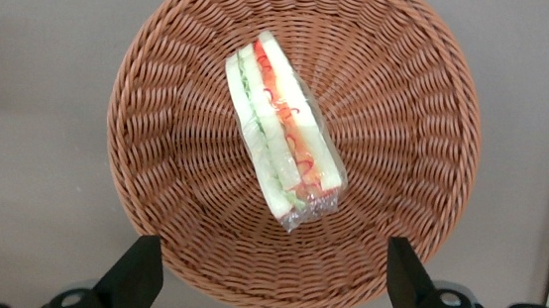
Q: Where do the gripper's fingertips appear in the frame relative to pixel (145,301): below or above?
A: above
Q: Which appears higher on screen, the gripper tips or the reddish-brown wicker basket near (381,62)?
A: the reddish-brown wicker basket near (381,62)
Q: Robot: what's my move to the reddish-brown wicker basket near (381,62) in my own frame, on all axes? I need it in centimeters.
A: right 7.9 centimetres, up 7.3 centimetres and forward 18.6 centimetres
